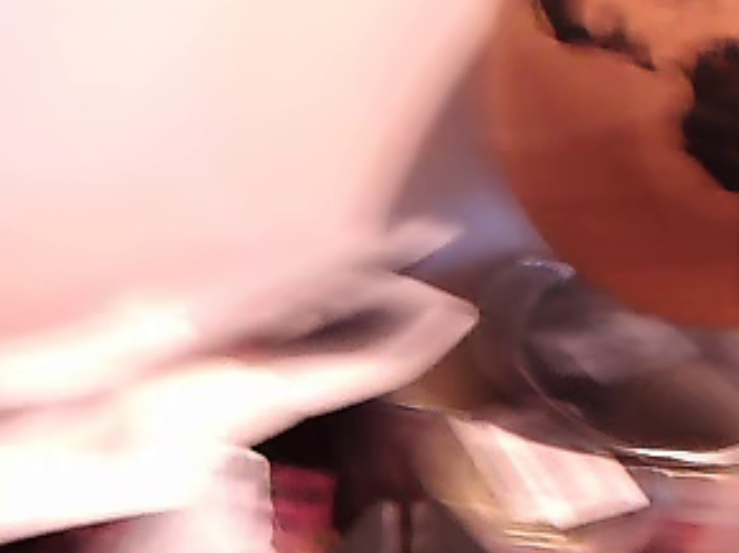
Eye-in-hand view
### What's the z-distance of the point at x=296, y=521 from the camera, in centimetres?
48.4 centimetres

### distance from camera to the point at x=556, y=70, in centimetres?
50.1 centimetres

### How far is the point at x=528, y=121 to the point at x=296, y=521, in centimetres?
20.4 centimetres

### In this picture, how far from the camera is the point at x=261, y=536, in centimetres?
46.8 centimetres

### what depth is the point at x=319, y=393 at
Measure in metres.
0.420 metres

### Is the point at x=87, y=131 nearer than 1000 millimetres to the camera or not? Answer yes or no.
Yes

